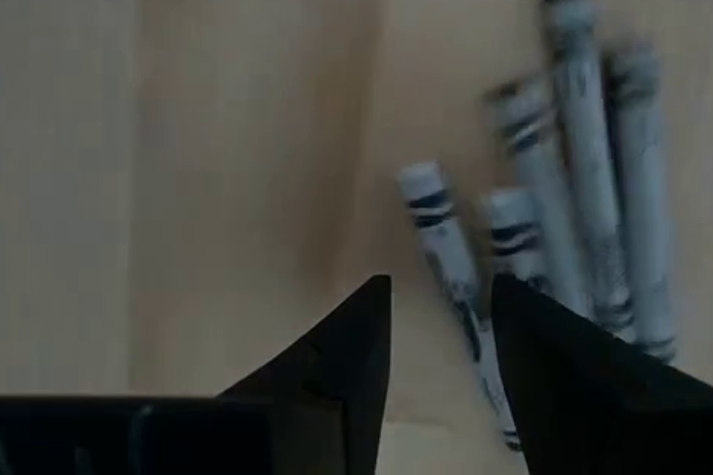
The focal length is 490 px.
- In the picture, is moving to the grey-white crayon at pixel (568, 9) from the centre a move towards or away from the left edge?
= away from
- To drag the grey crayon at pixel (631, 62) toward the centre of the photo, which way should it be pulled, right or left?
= left
